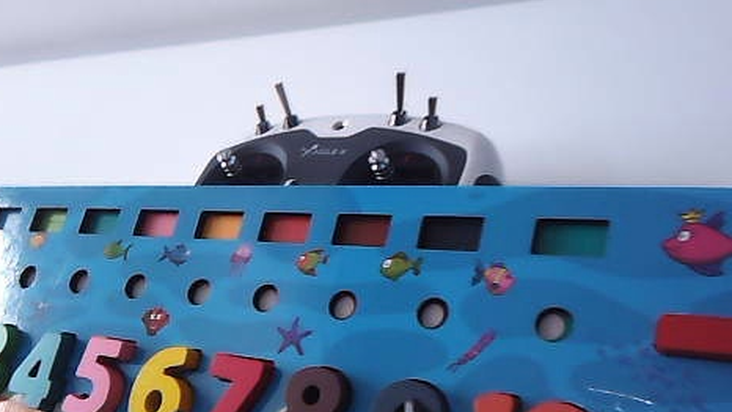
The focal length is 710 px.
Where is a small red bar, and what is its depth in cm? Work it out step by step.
Location: (704, 337)
Opposite edges: (714, 359), (718, 317)
Size in pixels = √((718 − 714)² + (359 − 317)²) = 42 px
Physical size ≈ 1.3 cm
Distance from the camera = focal length × physical size ÷ size in pixels = 710 × 1.3 ÷ 42 = 22.0 cm
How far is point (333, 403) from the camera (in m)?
0.27
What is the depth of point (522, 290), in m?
0.26
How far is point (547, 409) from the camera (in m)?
0.23
